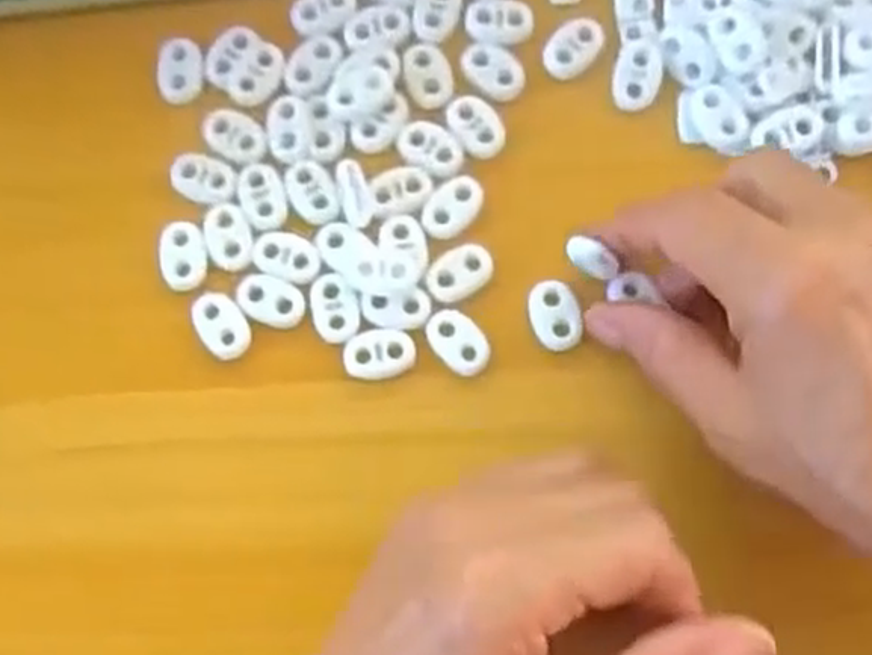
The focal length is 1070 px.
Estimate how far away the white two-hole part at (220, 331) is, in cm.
34.4
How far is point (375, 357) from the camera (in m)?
0.338
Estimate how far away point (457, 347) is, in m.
0.337
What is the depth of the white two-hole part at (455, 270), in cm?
34.2
